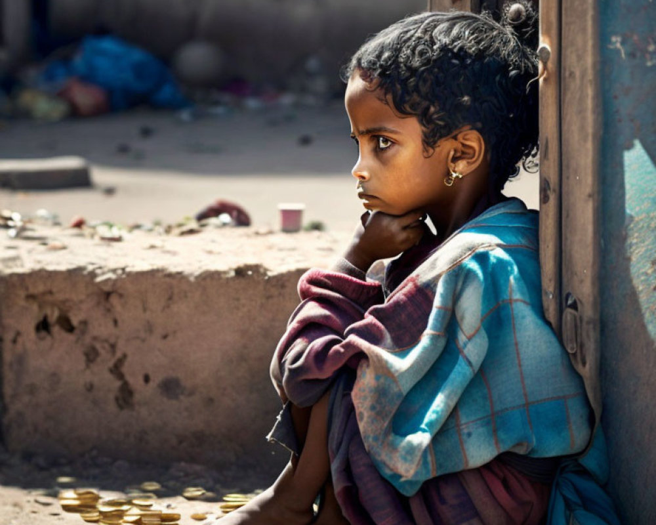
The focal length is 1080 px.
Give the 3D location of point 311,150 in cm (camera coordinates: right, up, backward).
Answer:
(-14, 100, -964)

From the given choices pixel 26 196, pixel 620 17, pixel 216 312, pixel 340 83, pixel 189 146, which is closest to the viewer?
pixel 620 17

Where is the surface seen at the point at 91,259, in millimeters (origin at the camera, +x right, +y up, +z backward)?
(-832, 10, -3803)

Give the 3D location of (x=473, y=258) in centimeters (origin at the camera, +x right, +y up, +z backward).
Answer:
(31, 1, -226)

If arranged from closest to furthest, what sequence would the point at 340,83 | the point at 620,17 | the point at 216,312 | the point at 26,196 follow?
the point at 620,17 < the point at 216,312 < the point at 26,196 < the point at 340,83

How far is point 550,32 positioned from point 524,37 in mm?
279

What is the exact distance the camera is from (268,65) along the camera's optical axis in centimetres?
1278

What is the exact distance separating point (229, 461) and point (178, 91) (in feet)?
29.1

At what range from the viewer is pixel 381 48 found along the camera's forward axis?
7.97 ft

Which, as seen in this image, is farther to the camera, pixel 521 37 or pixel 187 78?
pixel 187 78

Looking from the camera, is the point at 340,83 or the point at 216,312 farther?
the point at 340,83

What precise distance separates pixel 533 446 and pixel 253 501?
750mm

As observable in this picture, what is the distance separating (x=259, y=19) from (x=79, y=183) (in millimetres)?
5193

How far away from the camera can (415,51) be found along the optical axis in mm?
2396

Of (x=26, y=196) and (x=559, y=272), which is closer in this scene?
(x=559, y=272)

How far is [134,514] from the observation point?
10.4ft

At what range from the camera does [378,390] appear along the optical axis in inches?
89.0

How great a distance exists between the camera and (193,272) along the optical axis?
3.68 metres

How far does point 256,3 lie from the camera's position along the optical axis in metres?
12.6

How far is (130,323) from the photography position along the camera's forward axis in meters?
3.74

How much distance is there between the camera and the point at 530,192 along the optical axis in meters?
7.16

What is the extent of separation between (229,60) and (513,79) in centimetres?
1072

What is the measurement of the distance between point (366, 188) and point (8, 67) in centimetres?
1111
